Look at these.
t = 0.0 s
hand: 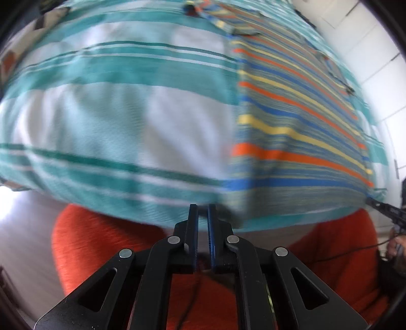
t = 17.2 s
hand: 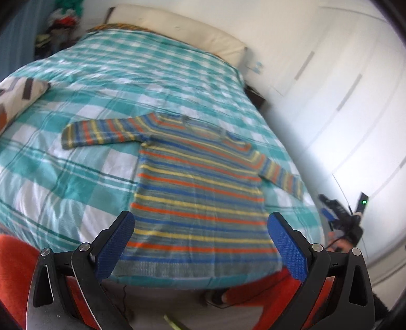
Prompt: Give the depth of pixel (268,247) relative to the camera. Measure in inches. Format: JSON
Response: {"result_in": 13.7}

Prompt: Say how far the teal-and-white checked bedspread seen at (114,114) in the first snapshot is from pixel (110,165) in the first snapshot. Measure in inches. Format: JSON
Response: {"result_in": 1.5}

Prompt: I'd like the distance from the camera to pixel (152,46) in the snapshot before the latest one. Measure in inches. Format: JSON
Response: {"result_in": 5.6}

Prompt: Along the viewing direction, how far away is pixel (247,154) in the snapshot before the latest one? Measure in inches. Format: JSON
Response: {"result_in": 4.5}

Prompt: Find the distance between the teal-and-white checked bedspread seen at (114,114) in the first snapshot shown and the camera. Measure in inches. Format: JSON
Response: {"result_in": 3.9}

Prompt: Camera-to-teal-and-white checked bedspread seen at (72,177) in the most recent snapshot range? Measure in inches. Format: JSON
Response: {"result_in": 10.1}

